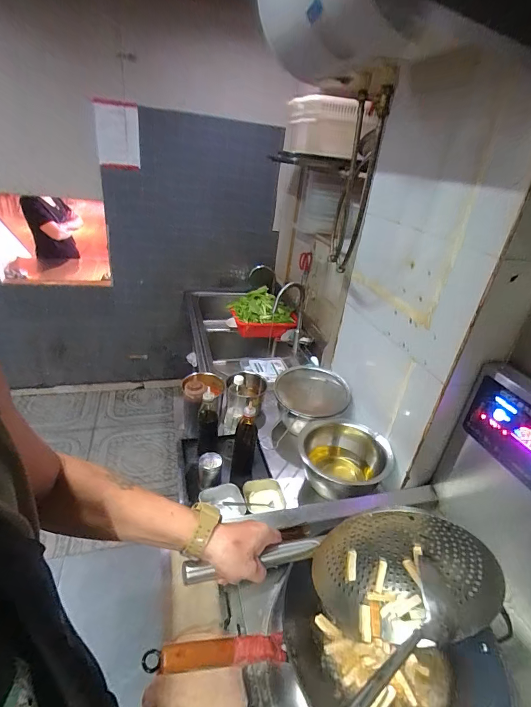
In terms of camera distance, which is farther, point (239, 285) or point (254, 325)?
point (239, 285)

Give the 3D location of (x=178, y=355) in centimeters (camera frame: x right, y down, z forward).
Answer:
(-60.3, 1.5, 247.7)

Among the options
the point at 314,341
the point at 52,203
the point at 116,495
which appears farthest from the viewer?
the point at 52,203

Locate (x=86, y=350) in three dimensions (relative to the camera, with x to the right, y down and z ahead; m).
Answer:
(-1.197, -0.018, 2.373)

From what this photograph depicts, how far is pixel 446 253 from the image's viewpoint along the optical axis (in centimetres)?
79.9

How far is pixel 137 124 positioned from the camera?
1762mm

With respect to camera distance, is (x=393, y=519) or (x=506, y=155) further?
(x=506, y=155)

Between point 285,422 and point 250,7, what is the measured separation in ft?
3.838

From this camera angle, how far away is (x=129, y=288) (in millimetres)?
2294

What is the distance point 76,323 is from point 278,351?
1.411m

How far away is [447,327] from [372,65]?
1.764ft

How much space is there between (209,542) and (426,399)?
866 millimetres

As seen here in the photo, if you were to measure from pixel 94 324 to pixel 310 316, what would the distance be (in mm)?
1472

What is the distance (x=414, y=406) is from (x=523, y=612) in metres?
0.547

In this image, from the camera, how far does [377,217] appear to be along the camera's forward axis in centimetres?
101.8

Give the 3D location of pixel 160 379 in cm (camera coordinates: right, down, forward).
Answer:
(-74.1, 18.2, 251.0)

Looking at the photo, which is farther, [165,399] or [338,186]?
[165,399]

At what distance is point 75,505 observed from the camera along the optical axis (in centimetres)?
46.6

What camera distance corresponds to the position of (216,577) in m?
0.520

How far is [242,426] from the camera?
1.049 meters

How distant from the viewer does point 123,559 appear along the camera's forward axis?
156.5 cm

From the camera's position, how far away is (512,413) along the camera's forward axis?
29.17 inches

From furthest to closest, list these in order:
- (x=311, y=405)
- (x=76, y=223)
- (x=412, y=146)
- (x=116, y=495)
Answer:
(x=76, y=223) > (x=311, y=405) > (x=412, y=146) > (x=116, y=495)
